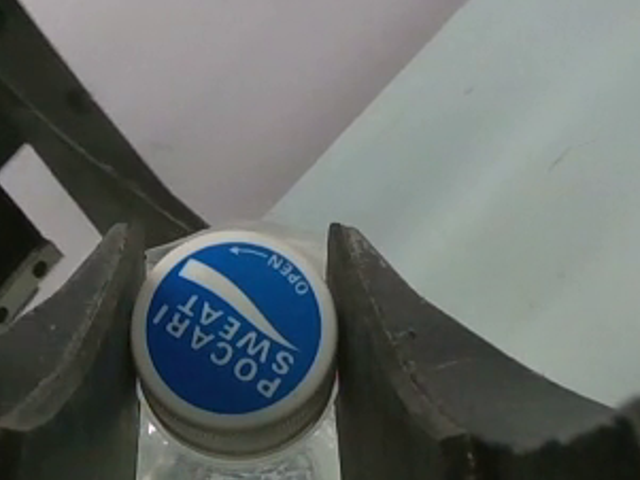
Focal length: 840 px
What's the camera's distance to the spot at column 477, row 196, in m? The depth is 0.672 m.
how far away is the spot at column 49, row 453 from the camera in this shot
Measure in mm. 71 mm, roughly.
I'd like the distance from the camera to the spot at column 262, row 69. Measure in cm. About 83.6 cm.
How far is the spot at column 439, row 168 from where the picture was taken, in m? I'd estimate 0.720 m.
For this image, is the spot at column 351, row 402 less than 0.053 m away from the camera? No.
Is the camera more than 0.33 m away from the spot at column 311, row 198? Yes.
